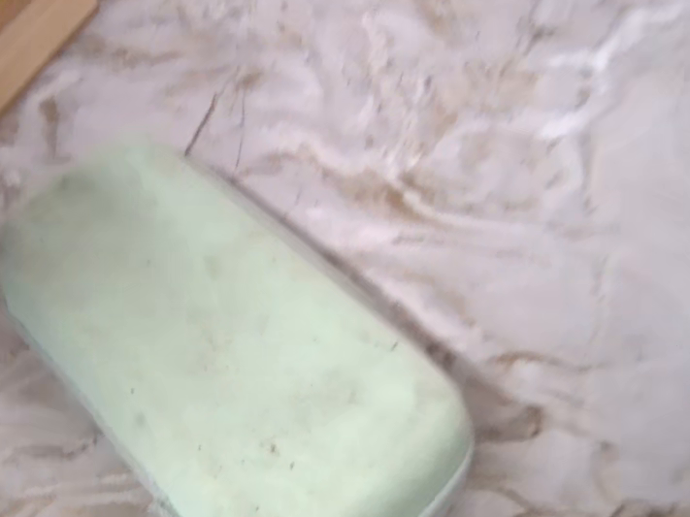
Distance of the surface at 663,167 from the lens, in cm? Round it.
27
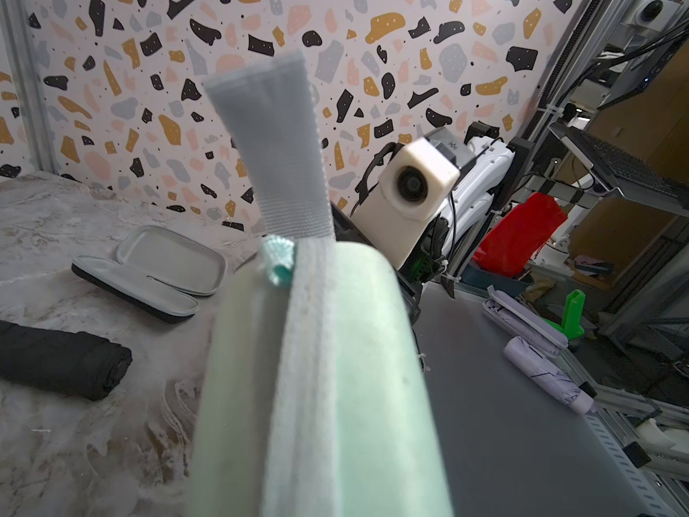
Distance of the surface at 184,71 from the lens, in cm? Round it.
58
